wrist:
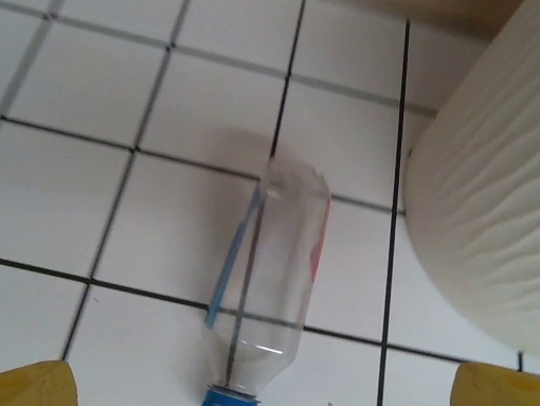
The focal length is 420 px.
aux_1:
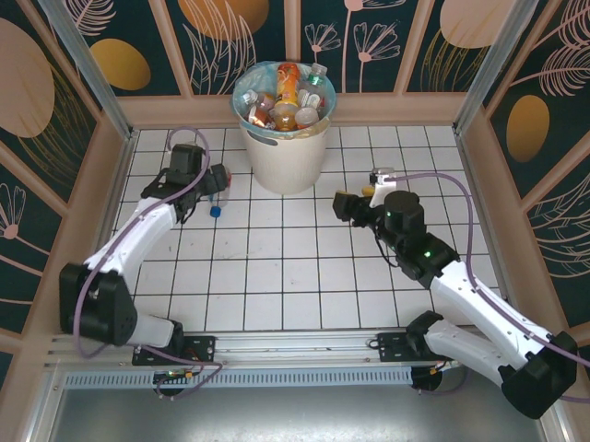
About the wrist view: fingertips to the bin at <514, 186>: 17 centimetres
